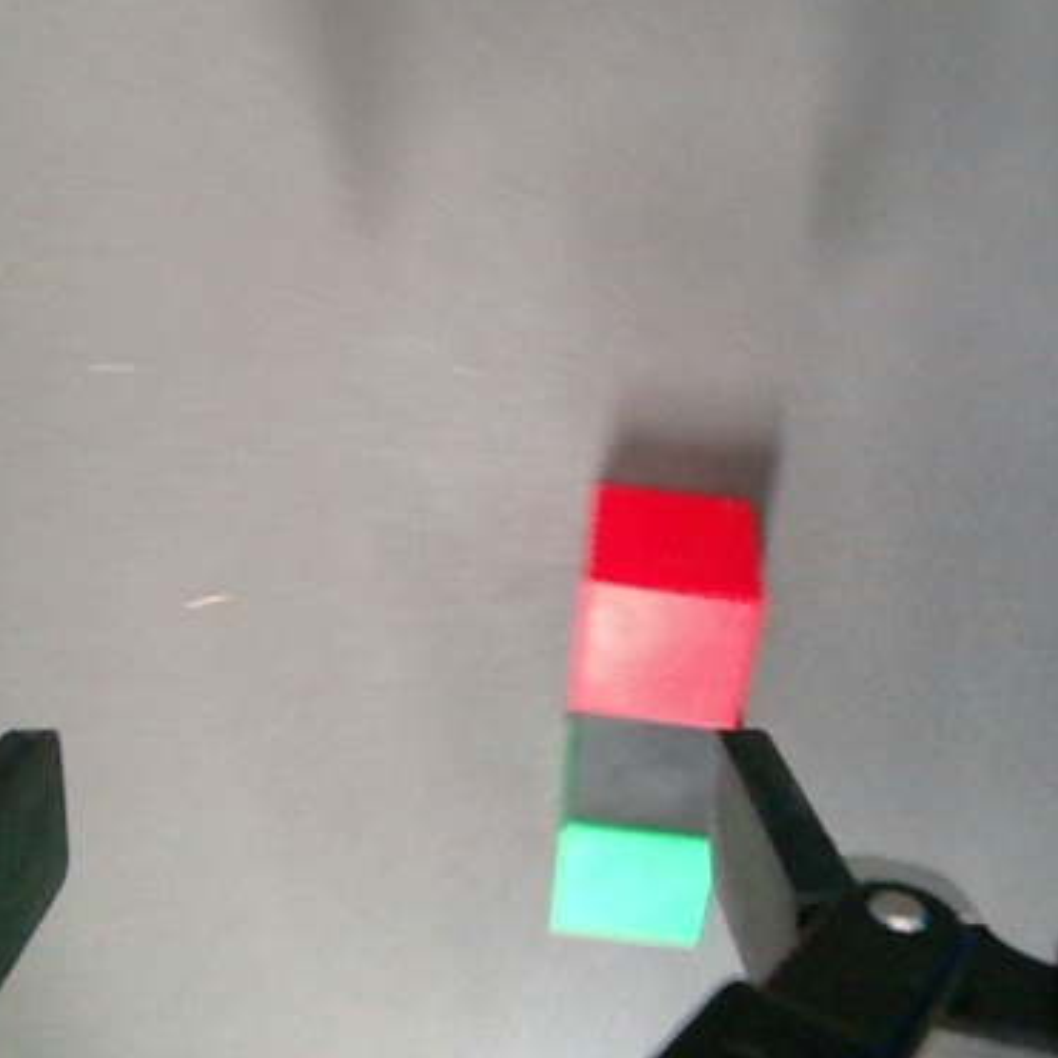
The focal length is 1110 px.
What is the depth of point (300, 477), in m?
0.253
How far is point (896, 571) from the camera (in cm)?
24.3
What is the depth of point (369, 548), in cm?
25.9
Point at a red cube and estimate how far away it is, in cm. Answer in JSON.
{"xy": [674, 597], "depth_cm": 20.9}
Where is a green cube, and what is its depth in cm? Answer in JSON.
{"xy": [631, 882], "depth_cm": 26.3}
